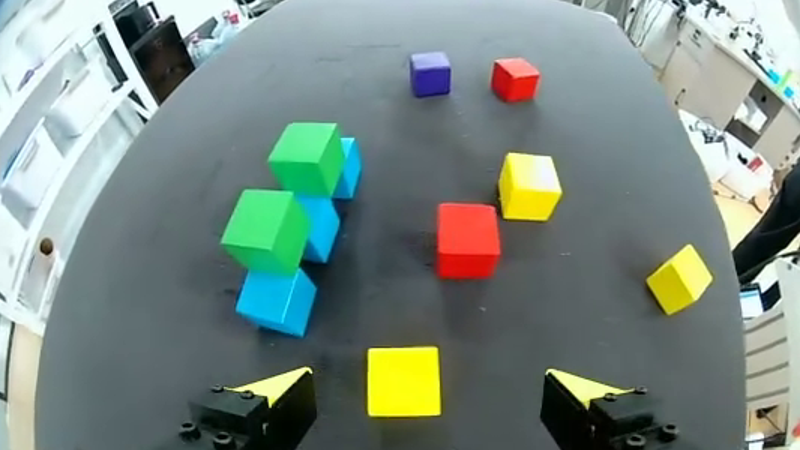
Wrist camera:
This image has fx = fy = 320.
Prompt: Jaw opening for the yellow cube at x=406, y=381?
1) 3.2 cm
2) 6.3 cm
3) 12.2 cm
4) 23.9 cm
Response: 1

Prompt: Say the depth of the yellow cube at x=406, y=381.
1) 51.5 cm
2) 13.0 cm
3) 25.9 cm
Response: 2

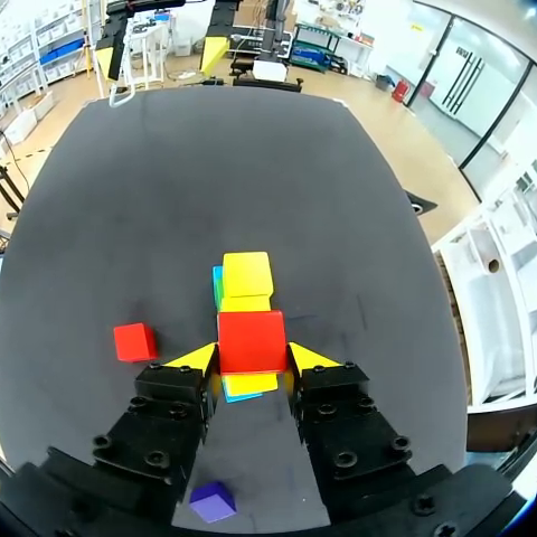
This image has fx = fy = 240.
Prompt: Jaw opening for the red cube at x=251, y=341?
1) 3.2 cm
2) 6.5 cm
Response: 1

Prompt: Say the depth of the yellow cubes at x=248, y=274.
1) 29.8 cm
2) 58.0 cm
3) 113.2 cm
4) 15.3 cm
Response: 4

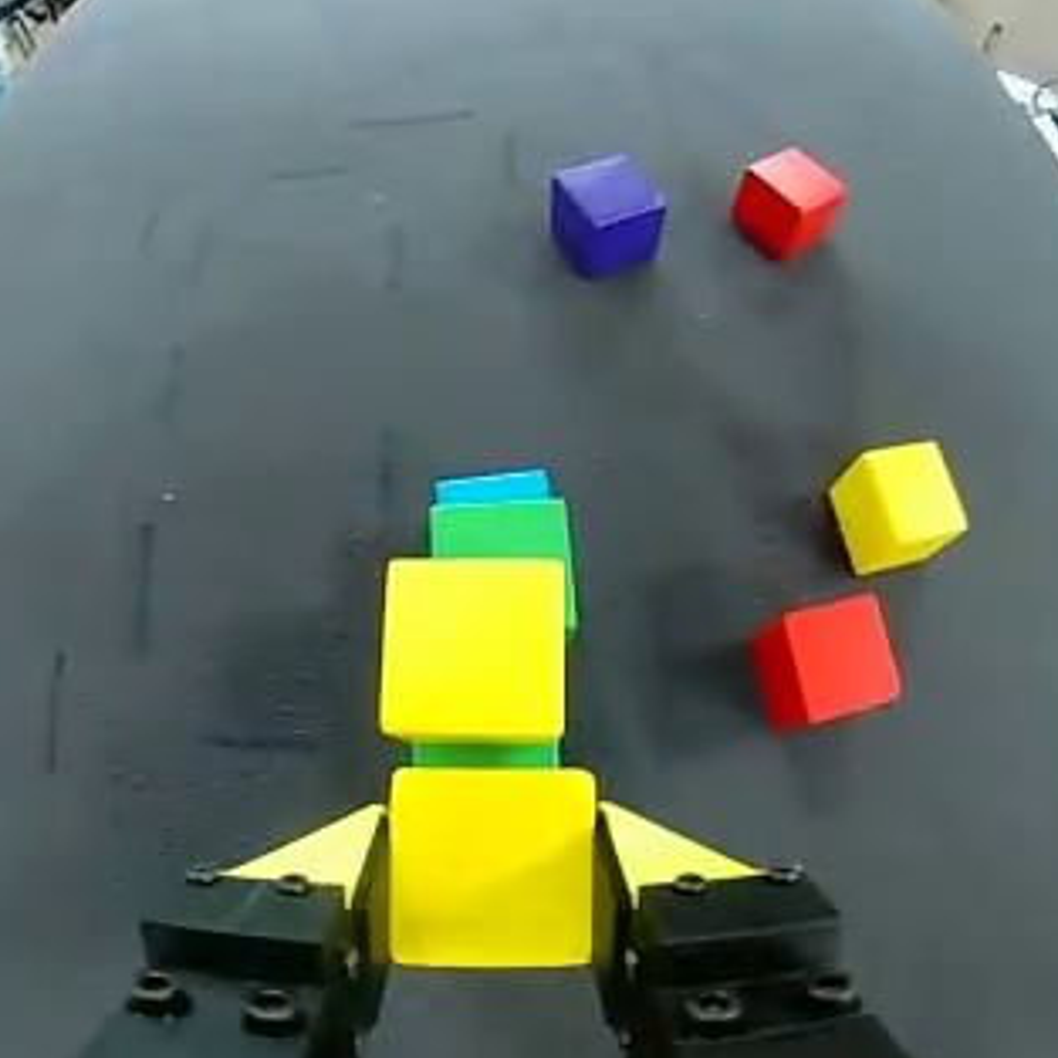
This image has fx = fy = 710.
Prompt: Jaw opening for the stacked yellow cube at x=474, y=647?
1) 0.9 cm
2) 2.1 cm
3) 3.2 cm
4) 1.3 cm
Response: 3

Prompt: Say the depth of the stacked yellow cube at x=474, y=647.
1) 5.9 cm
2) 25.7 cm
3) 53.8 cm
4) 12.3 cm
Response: 4

